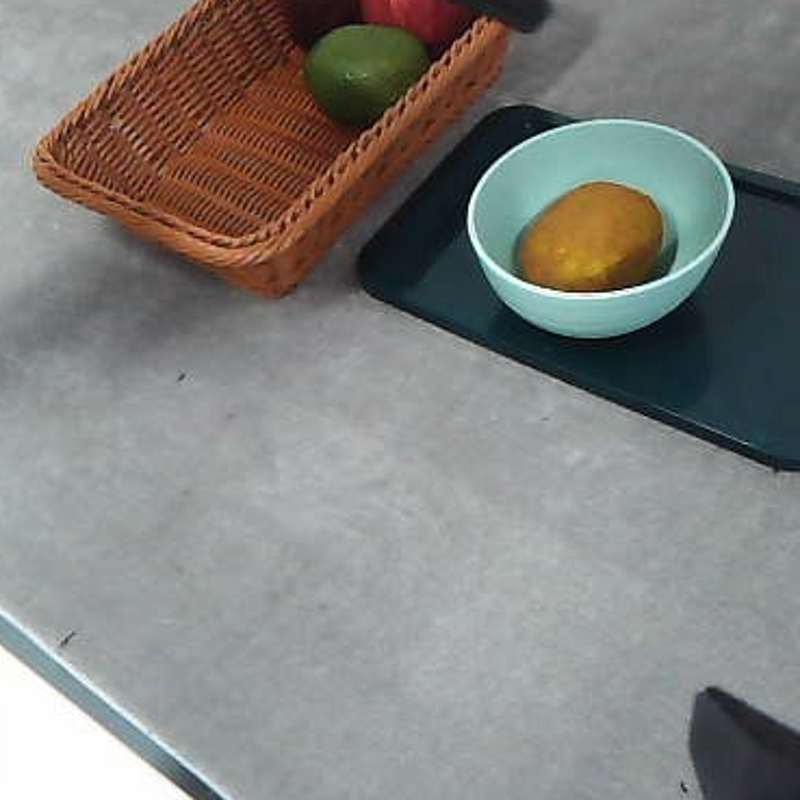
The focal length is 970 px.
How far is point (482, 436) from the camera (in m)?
0.47
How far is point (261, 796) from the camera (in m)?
0.40
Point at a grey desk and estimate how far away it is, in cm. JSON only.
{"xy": [337, 534], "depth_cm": 45.6}
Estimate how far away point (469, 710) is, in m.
0.40
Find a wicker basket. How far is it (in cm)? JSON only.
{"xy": [217, 157], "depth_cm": 61.2}
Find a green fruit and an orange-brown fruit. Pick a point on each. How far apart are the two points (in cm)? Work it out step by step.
Green fruit: pixel (365, 68), depth: about 55.2 cm
Orange-brown fruit: pixel (590, 235), depth: about 45.8 cm
Difference in the image plane: about 15.6 cm
Depth difference = 55.2 - 45.8 = 9.4 cm
Straight-line distance = sqrt(difference in the image plane^2 + depth difference^2) = sqrt(15.6^2 + 9.4^2) = 18.2 cm
